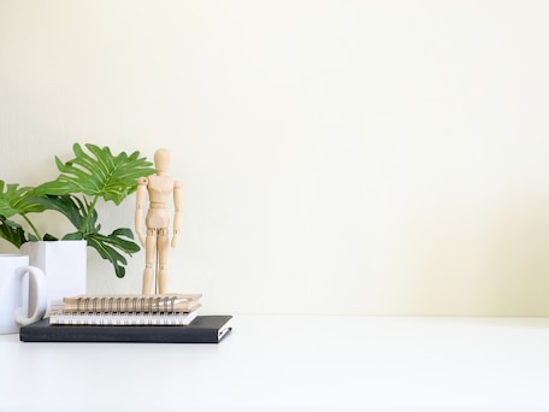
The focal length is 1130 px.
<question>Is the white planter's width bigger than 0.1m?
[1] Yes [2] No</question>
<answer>[2]</answer>
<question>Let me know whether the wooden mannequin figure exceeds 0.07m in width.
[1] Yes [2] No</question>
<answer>[2]</answer>
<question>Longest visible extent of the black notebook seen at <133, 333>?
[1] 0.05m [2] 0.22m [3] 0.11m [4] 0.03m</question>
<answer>[2]</answer>
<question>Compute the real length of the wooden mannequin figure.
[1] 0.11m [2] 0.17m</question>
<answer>[2]</answer>
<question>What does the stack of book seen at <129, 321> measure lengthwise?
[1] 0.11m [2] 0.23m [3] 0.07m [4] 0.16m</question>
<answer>[2]</answer>
